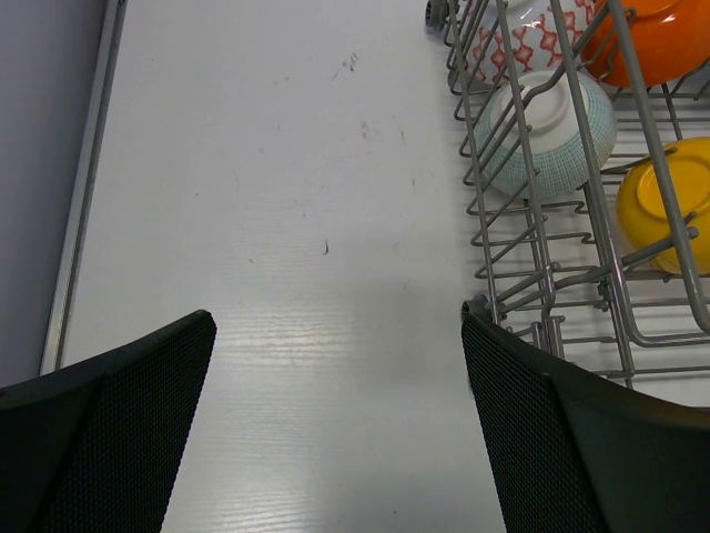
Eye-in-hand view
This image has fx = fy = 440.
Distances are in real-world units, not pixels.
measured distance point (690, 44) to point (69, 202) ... 578 millimetres.
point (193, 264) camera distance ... 394 millimetres.
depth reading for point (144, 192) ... 413 millimetres.
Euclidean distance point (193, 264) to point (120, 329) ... 83 millimetres.
